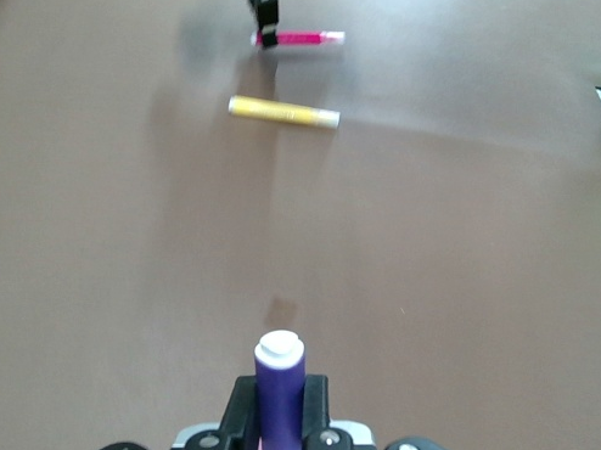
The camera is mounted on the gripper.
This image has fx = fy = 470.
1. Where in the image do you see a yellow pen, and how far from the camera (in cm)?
(x=285, y=111), 59 cm
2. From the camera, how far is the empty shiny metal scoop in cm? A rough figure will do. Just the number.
no empty shiny metal scoop in view
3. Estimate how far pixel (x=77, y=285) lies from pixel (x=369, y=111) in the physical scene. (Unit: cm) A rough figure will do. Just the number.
41
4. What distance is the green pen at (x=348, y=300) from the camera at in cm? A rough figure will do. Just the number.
can't see any green pen
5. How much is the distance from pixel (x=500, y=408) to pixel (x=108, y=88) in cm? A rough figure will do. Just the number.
55
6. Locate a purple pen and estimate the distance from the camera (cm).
(x=280, y=395), 14 cm
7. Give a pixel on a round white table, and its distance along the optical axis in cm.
round white table not visible
